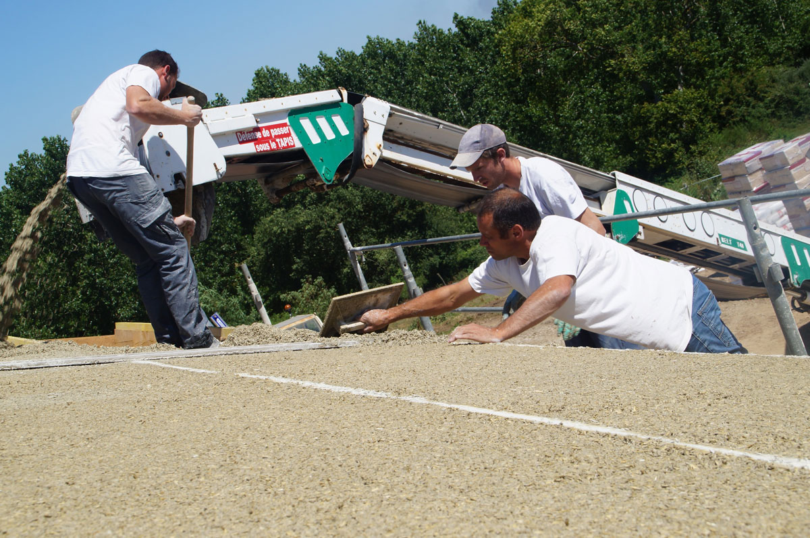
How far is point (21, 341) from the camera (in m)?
6.590
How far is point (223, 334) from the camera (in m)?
6.543
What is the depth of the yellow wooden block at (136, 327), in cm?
671.1
